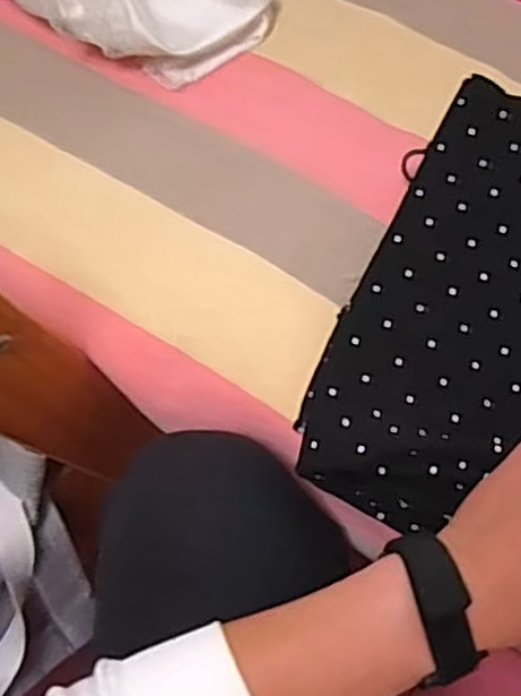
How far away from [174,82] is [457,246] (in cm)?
26.6

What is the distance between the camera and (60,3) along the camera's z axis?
1.778 feet

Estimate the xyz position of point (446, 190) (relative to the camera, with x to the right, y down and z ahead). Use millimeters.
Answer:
(113, -94, 443)

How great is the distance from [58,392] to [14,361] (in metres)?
0.052

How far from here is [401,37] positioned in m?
0.573

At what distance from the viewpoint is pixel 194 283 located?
0.507 meters

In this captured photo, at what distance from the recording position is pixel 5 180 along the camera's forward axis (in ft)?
1.871

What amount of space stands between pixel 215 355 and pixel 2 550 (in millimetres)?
216

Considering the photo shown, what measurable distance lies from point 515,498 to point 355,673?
0.106 metres

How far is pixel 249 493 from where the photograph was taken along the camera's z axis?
0.558 m

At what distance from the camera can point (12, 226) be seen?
56.7cm

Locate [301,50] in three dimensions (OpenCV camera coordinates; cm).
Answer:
(3.4, -22.2, 58.0)

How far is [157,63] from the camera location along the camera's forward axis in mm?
587

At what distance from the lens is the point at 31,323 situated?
45.5cm

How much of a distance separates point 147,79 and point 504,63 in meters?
0.269

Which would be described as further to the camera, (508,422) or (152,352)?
(152,352)

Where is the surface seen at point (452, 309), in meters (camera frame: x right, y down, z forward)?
(0.112, -0.022, 0.422)

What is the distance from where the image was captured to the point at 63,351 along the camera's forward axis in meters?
0.496

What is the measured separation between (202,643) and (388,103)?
40.0 cm
